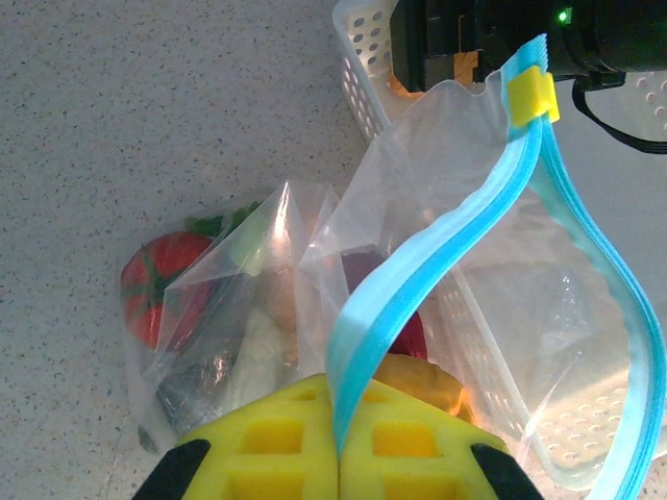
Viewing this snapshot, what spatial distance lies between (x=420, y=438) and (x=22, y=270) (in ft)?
1.182

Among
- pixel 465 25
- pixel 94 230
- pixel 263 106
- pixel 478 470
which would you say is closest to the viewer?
pixel 478 470

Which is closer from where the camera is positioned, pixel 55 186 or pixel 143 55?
pixel 55 186

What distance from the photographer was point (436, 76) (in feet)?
0.824

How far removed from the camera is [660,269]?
32.8 centimetres

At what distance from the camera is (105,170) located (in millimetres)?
337

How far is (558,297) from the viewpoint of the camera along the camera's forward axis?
313 millimetres

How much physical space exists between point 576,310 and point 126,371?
1.140 ft

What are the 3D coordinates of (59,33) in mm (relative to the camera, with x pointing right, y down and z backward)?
(-249, -196, -365)

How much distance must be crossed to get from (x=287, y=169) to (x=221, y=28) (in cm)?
15.3

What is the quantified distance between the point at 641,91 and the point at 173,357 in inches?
18.11

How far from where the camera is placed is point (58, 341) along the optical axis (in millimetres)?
307

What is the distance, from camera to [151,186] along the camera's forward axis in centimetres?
33.5

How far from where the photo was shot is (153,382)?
301 mm

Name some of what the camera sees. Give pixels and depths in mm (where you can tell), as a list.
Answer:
- white perforated plastic basket [360,61]
- thin light-blue zipper strip [417,282]: 74 mm
- yellow slider [533,96]
- red toy tomato [157,282]: 311 mm

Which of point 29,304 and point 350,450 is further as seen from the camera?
point 29,304

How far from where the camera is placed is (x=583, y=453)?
0.294m

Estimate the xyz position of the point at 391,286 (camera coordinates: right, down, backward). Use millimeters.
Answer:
(10, 7, -74)
